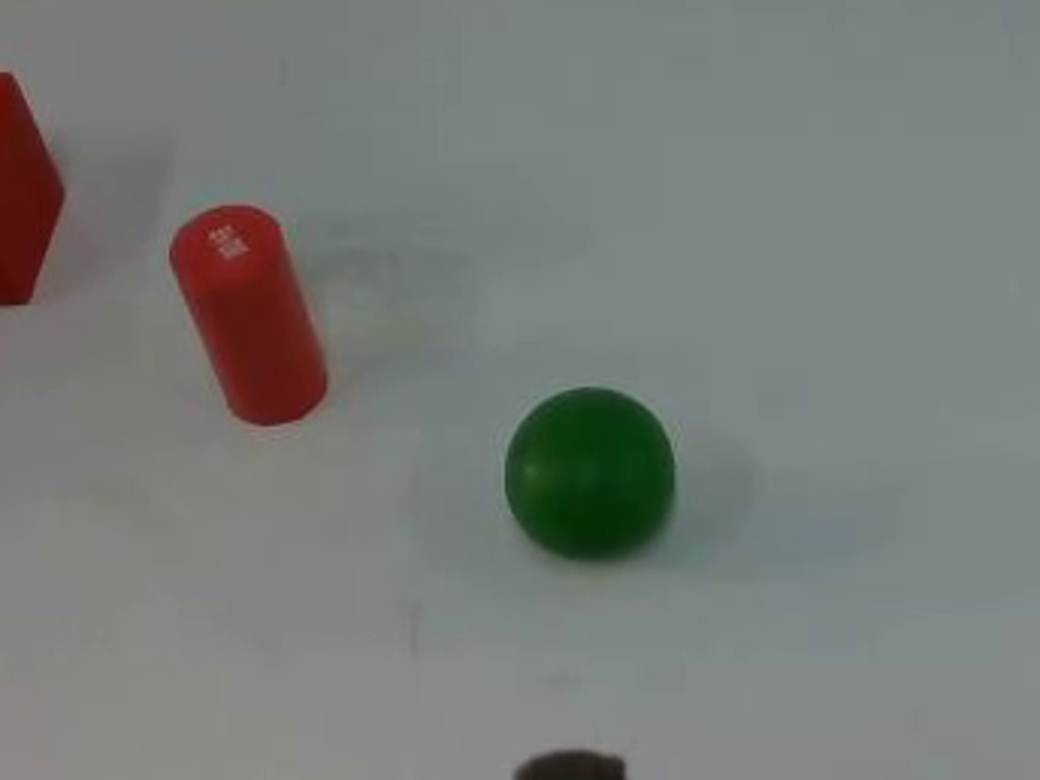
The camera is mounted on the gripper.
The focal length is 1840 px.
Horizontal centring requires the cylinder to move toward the right.
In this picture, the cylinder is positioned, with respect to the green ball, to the left.
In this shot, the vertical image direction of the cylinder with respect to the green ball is up.
